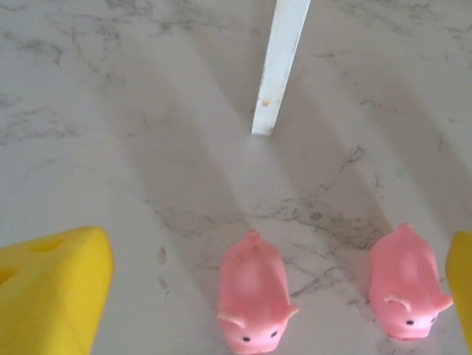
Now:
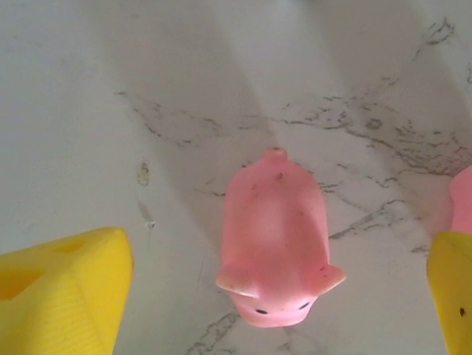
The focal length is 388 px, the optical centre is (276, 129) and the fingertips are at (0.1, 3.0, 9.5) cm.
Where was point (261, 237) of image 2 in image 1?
[245, 287]
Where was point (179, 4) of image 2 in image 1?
[185, 142]
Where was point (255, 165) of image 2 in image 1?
[238, 243]
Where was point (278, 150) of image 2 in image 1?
[254, 231]
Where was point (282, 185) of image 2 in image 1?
[257, 253]
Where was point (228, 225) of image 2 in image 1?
[223, 282]
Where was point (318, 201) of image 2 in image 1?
[280, 263]
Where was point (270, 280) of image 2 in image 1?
[251, 314]
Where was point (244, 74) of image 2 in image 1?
[229, 186]
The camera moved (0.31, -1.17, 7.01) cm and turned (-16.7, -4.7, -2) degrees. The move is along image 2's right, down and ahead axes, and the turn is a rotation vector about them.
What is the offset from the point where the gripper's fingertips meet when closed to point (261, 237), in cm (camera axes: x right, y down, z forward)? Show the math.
Same point in image 1: (245, 287)
Lens distortion: small
With the camera's turn undone = (245, 287) rotated by (16.7, 4.7, 2) degrees = (275, 165)
Disparity in y = 165 - 237 = -72 px
Pixels from centre = 165 - 129 = 36 px
Depth = (focal length * move down - pixels from centre * move ahead) / disparity = (388 * (-1.17) - 36 * 7.01) / (-72) = (-453.96 - 252.36) / (-72) = -706.32 / (-72) = 9.8 cm
Right of the camera = (x - centre x) * depth / focal length = (261 - 276) * 9.8 / 388 = -0.4 cm
Down from the camera = (y - centre y) * depth / focal length = (237 - 129) * 9.8 / 388 = 2.7 cm
From the fingertips = (right, down, depth) - fingertips = (-0.4, 2.7, 9.8) - (0.1, 3.0, 9.5) = (-0.5, -0.3, 0.3) cm
Between the fingers? yes
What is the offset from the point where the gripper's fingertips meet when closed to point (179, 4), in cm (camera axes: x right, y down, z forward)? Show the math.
Same point in image 1: (185, 142)
Lens distortion: small
With the camera's turn undone = (185, 142) rotated by (16.7, 4.7, 2) degrees = (217, 25)
Disparity in x = 217 - 179 = 38 px
Pixels from centre = 217 - 276 = -59 px
Depth = (focal length * move right - pixels from centre * move ahead) / disparity = (388 * 0.31 - (-59) * 7.01) / 38 = (120.28 - (-413.59)) / 38 = 533.87 / 38 = 14.0 cm
Right of the camera = (x - centre x) * depth / focal length = (179 - 276) * 14.0 / 388 = -3.5 cm
Down from the camera = (y - centre y) * depth / focal length = (4 - 129) * 14.0 / 388 = -4.5 cm
From the fingertips = (right, down, depth) - fingertips = (-3.5, -4.5, 14.0) - (0.1, 3.0, 9.5) = (-3.6, -7.5, 4.5) cm
Between the fingers? no
